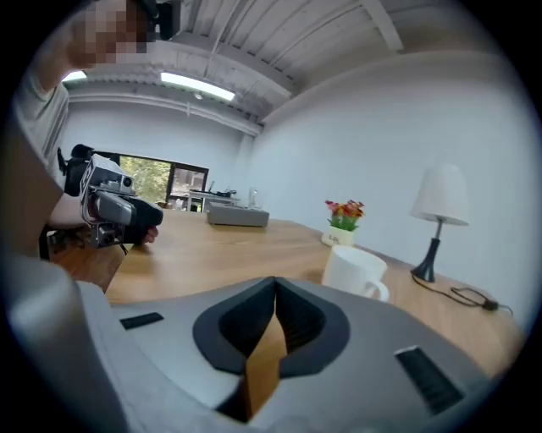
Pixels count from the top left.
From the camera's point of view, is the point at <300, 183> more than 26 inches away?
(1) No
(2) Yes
2
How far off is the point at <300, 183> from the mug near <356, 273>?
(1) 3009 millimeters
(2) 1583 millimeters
2
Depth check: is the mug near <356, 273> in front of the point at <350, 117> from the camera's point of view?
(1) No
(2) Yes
2
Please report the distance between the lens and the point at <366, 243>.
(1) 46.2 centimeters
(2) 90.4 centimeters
2
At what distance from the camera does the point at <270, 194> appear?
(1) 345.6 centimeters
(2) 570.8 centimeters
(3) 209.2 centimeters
3
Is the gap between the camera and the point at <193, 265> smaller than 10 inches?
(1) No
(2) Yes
2
